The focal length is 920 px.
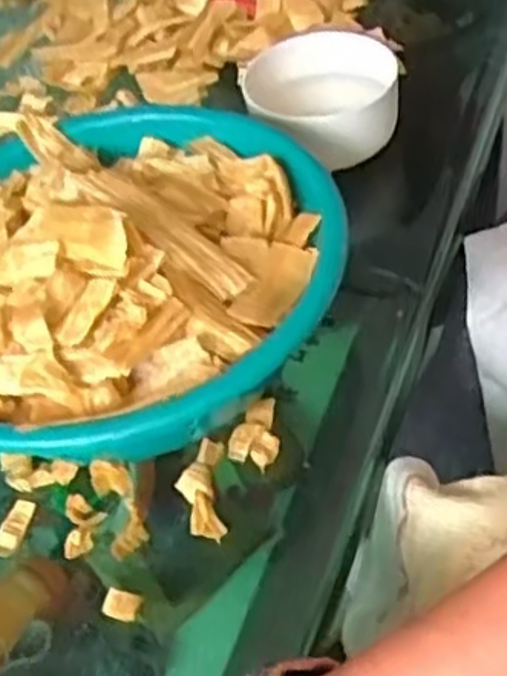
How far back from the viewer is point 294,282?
1.696 ft

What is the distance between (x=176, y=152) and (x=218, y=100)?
26.0 centimetres

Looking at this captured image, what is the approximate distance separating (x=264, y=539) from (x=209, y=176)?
0.393 meters

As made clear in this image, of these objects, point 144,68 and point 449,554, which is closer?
point 449,554

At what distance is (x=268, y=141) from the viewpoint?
58.0 cm

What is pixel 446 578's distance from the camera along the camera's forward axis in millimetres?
429

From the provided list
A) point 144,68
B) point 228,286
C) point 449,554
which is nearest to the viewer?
point 449,554

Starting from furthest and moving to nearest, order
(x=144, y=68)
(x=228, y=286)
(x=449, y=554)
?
1. (x=144, y=68)
2. (x=228, y=286)
3. (x=449, y=554)

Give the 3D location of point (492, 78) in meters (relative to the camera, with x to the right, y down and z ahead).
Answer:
(0.242, -0.262, 0.911)

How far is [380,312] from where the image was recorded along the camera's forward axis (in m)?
1.051

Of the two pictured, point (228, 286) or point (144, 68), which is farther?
point (144, 68)

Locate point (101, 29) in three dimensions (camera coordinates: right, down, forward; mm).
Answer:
(-133, -277, 855)

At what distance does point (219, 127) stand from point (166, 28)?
0.270 metres

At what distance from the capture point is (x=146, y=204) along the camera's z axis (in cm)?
52.9

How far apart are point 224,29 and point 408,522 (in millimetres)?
521

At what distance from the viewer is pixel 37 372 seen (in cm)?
46.5

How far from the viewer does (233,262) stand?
518 millimetres

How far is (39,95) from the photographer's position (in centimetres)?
83.3

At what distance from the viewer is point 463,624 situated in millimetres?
310

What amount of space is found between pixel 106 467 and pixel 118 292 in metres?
0.096

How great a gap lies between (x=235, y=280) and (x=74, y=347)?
0.306 ft

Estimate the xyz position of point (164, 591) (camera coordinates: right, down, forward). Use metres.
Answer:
(-0.071, 0.208, 0.762)

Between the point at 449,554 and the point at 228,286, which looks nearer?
the point at 449,554
